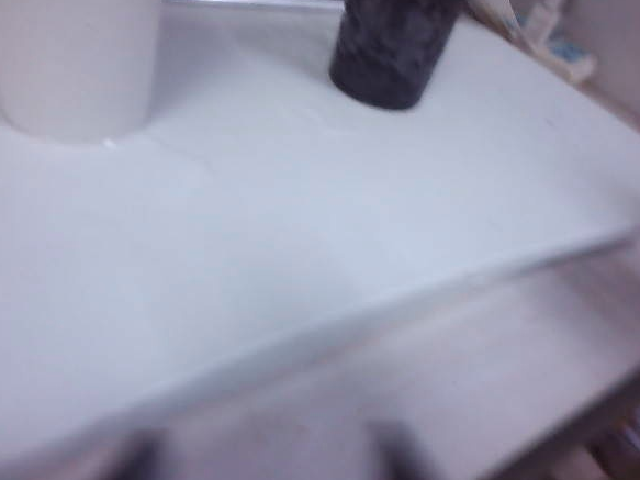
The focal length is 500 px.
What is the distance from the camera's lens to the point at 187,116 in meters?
0.284

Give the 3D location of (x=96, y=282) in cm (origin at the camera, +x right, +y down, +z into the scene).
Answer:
(-8.5, 1.6, 18.9)

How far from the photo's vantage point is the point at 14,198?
20.7 cm

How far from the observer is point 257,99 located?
1.047 ft

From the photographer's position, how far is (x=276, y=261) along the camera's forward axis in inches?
8.76

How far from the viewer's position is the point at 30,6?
0.193 meters

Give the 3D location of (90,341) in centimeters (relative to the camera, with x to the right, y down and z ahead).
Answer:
(-7.9, 3.5, 17.2)

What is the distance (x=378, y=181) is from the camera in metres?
0.290

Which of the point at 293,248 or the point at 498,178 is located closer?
the point at 293,248

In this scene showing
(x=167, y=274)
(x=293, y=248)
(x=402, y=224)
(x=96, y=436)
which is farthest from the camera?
(x=402, y=224)

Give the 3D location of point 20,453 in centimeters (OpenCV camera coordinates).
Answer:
(-8.6, 6.1, 14.2)

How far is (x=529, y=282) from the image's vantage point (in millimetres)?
281

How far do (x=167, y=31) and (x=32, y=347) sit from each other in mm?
259

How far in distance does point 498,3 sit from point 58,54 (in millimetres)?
518

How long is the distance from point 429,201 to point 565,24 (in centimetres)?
59.0

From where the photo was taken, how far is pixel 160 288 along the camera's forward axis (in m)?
0.195

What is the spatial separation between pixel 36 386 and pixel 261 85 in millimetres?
237

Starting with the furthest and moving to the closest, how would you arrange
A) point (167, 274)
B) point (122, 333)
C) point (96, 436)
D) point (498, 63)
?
point (498, 63) > point (167, 274) > point (122, 333) > point (96, 436)

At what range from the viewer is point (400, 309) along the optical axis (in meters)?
0.229

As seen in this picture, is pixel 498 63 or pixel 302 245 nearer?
pixel 302 245

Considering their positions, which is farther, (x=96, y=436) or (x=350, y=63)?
(x=350, y=63)

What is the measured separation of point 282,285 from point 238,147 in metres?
0.098

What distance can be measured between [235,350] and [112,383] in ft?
0.140
